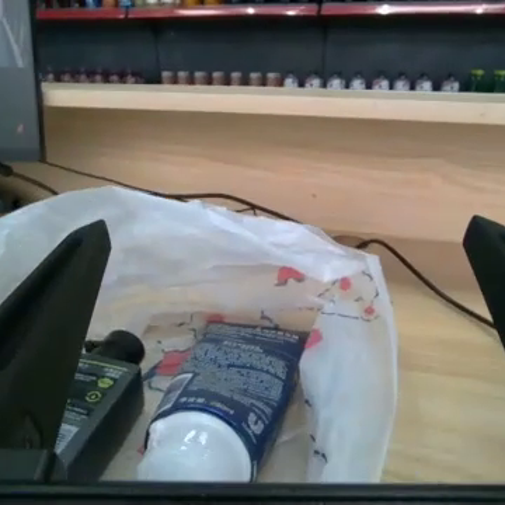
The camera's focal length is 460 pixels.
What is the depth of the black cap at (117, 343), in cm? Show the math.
Real size ≈ 2.9 cm
Edge pixels: (103, 340), (143, 351)
Apparent size = √((143 − 103)² + (351 − 340)²) = 41 px
Distance from the camera = focal length × real size / apparent size = 460 × 2.9 / 41 = 32.5 cm
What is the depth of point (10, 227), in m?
0.241
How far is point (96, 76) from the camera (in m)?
1.759
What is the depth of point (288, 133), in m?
0.555
